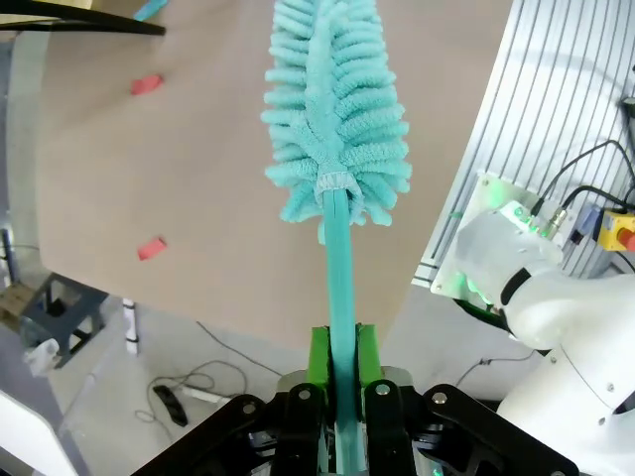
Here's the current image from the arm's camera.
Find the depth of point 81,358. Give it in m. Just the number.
1.80
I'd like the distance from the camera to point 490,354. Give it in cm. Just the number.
167
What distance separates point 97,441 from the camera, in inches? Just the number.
88
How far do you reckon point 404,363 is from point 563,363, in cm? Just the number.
148
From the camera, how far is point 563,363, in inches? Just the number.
12
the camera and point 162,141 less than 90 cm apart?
Yep.
